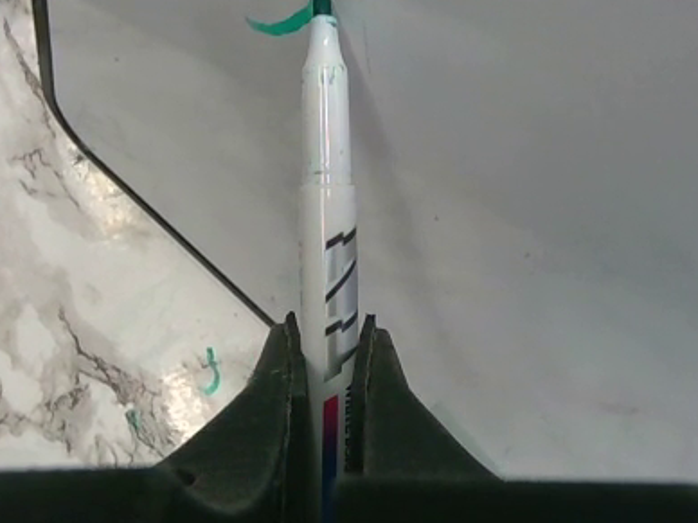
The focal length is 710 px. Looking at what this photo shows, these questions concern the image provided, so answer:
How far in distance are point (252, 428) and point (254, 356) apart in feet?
0.632

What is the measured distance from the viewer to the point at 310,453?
85mm

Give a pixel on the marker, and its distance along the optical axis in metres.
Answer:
(326, 175), 0.120 metres

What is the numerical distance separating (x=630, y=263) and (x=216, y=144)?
12.3 cm

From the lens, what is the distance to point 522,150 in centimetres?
13.5

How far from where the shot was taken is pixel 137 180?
0.856ft

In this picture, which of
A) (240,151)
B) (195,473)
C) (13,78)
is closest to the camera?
(195,473)

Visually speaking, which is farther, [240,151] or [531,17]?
[240,151]

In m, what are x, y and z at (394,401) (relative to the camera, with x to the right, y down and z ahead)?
(0.007, 0.020, 0.100)

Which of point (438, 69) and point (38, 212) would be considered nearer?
point (438, 69)

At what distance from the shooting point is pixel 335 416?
0.313 feet

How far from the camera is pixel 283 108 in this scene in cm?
17.5

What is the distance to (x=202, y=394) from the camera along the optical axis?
28.0 centimetres

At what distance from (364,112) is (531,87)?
0.139 feet

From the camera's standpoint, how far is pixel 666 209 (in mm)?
127

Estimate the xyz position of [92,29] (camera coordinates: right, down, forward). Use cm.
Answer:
(-7.3, -6.7, 20.3)

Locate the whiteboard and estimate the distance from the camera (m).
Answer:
(599,265), 0.146 m

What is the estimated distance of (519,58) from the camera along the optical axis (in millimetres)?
120

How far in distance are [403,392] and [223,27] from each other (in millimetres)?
105
